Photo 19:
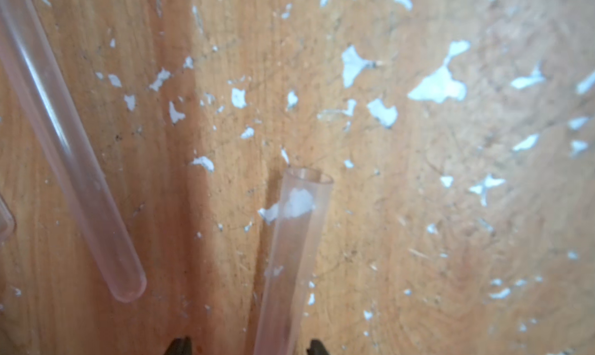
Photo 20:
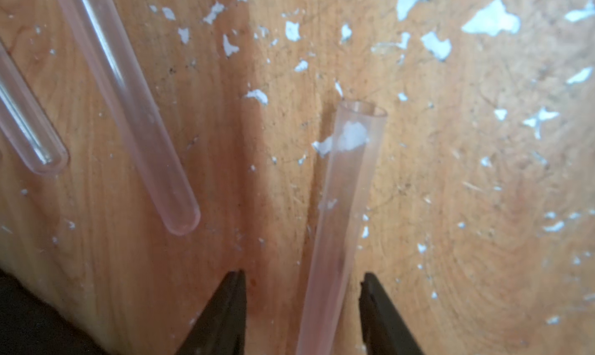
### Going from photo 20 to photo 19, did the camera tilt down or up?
Up

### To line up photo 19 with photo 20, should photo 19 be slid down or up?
Up

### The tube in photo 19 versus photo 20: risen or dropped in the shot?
Dropped

